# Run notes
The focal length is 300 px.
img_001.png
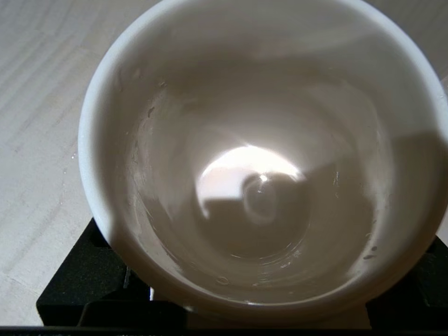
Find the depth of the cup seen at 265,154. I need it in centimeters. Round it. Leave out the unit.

13

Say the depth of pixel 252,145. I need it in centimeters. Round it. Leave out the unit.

12

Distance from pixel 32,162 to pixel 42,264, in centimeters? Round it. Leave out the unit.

6

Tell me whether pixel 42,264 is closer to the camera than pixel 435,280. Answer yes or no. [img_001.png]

No

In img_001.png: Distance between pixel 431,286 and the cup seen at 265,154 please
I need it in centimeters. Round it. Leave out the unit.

8

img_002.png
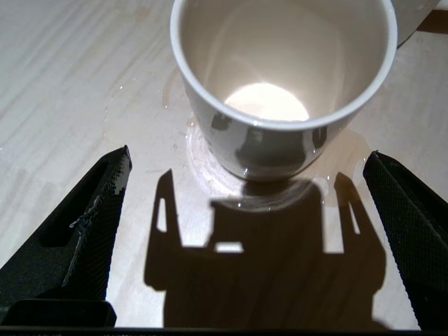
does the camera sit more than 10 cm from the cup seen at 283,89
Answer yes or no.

Yes

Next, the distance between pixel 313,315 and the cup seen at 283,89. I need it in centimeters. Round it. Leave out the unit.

13

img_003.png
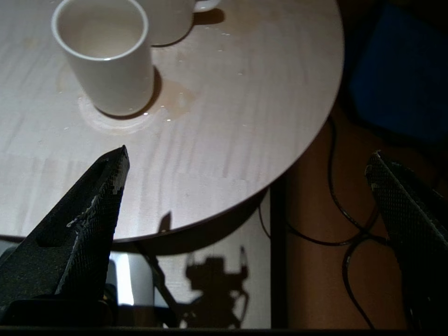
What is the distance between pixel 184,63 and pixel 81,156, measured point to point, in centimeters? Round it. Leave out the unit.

16

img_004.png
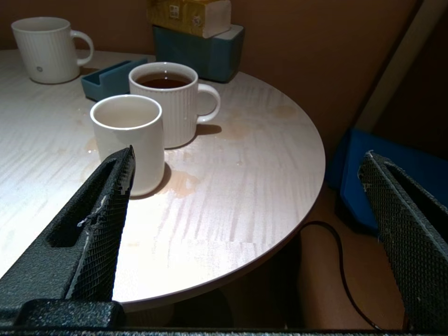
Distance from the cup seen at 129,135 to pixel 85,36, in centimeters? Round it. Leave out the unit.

40

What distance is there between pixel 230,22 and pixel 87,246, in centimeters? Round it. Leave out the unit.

70

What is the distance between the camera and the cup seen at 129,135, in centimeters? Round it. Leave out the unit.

29

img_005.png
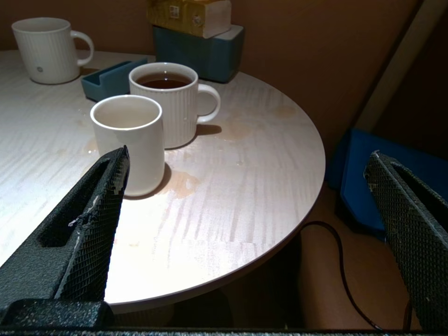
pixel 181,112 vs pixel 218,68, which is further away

pixel 218,68

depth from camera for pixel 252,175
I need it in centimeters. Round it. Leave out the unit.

40

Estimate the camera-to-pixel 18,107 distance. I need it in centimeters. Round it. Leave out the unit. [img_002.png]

20

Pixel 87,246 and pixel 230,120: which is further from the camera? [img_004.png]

pixel 230,120

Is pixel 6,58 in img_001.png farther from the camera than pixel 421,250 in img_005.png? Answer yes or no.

Yes

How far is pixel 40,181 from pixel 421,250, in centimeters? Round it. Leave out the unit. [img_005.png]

41

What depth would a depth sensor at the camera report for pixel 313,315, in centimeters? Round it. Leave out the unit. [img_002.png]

16

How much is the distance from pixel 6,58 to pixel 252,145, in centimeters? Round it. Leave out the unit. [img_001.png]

17

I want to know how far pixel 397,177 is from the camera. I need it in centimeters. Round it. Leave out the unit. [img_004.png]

10

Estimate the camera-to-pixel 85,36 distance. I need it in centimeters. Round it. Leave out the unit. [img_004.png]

57

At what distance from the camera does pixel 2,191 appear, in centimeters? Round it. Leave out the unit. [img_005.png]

36

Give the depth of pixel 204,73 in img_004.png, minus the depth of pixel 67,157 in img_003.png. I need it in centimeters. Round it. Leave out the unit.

31

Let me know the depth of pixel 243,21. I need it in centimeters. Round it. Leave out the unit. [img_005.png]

68

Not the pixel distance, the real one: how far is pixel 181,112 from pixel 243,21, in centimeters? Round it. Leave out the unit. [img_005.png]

40

